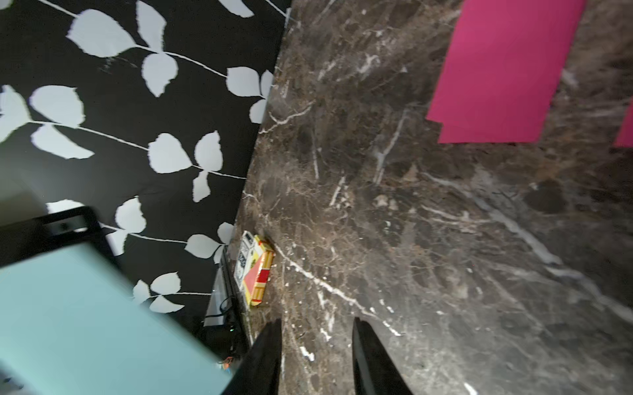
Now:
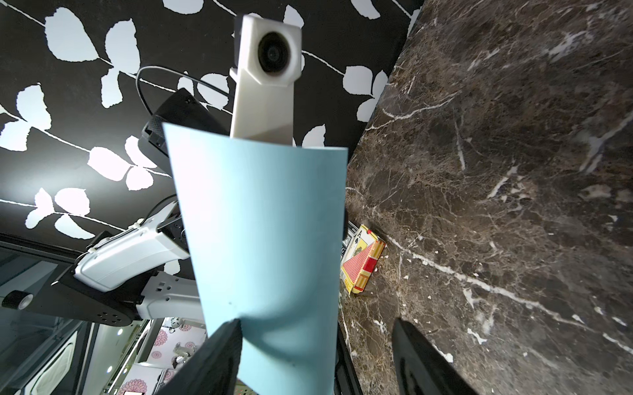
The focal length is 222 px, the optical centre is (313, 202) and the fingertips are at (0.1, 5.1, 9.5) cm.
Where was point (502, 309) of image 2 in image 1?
[338, 308]
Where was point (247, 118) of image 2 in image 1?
out of view
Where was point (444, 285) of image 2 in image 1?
[308, 289]
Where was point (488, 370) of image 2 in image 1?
[331, 363]
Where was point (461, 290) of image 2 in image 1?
[317, 293]
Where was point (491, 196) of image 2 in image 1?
[331, 204]
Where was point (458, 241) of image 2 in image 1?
[315, 247]
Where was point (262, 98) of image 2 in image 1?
out of view
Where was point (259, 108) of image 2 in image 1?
out of view
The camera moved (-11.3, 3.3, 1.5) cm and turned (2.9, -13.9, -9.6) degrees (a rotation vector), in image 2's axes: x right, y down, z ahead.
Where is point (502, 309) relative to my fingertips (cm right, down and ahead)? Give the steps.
Same point in image 1: (338, 308)
Lens distortion: small
Corrected for the turn = (338, 308) rotated by (-2.9, 13.9, 9.6) degrees = (375, 336)
Shift in x = 375 - 502 = -127 px
Pixels from centre = 375 - 313 = 62 px
Depth = (focal length · move right - pixels from centre · move ahead) / shift = (222 · (-11.3) - 62 · 1.5) / (-127) = (-2508.6 - 93) / (-127) = -2601.6 / (-127) = 20.5 cm
Right of the camera ≈ 17.5 cm
Down from the camera ≈ 9.2 cm
From the fingertips = (right, down, depth) - fingertips = (17.5, 9.2, 20.5) - (0.1, 5.1, 9.5) = (17.4, 4.1, 11.0) cm
Is that point where the fingertips would close? no
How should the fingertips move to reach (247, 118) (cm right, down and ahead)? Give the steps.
Same point in image 1: out of view, so can't triangulate
Depth by eye ≈ 13.6 cm
Right of the camera ≈ -4.0 cm
Down from the camera ≈ -4.9 cm
From the fingertips = (right, down, depth) - fingertips = (-4.0, -4.9, 13.6) - (0.1, 5.1, 9.5) = (-4.1, -10.0, 4.1) cm
Is that point where the fingertips would close? no
